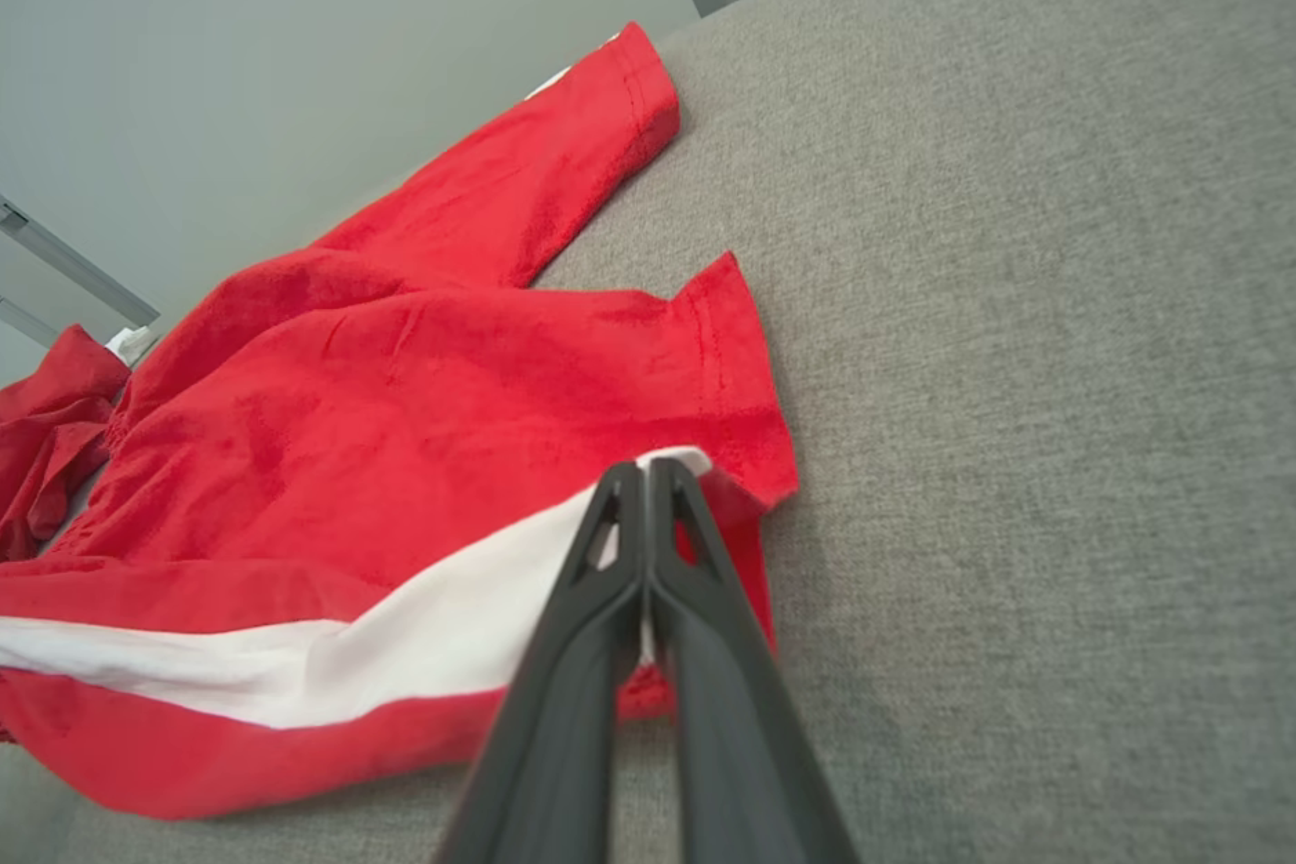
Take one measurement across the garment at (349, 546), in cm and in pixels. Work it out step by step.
Actual size ≈ 23.5 cm
Opposite edges: (28, 749), (748, 296)
Apparent size = √((748 − 28)² + (749 − 296)²) = 851 px
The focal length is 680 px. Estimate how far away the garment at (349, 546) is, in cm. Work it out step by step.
Depth = focal length × actual size ÷ apparent size = 680 × 23.5 ÷ 851 = 18.8 cm
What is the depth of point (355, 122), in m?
0.708
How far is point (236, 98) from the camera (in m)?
0.699
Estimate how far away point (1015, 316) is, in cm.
14.2
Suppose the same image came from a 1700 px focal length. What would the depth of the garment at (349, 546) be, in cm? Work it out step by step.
Depth = focal length × actual size ÷ apparent size = 1700 × 23.5 ÷ 851 = 46.9 cm
